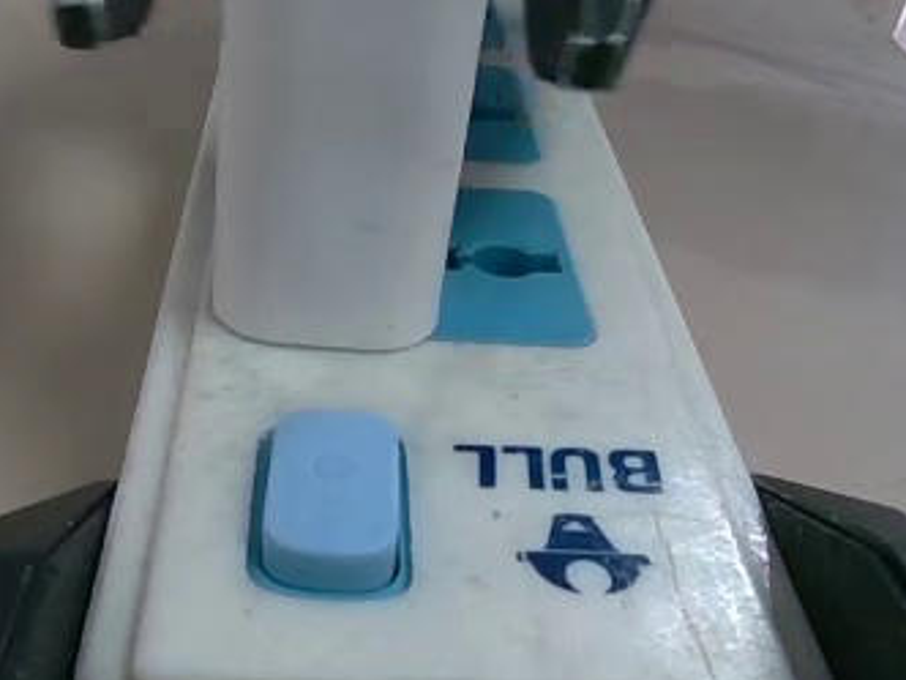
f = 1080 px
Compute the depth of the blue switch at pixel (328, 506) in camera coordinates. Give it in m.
0.089 metres
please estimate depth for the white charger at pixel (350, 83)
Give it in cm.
9.2 centimetres
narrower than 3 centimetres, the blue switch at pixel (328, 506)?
Yep
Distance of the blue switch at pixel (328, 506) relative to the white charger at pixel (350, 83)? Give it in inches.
1.4 inches
